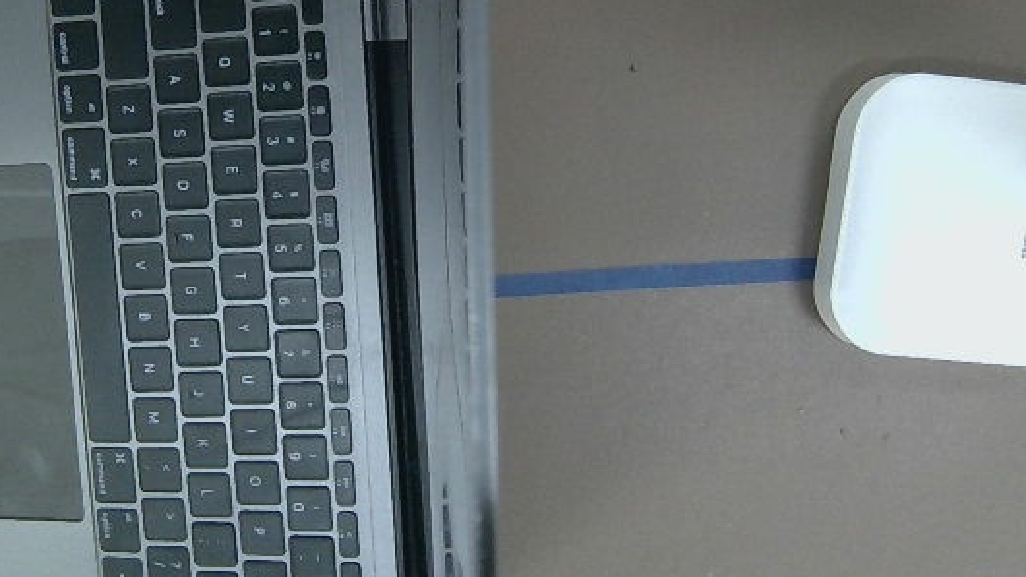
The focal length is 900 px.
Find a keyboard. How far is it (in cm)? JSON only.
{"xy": [194, 103], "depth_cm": 35.3}
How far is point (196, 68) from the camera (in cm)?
35.1
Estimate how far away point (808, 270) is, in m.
0.39
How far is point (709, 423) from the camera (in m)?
0.39
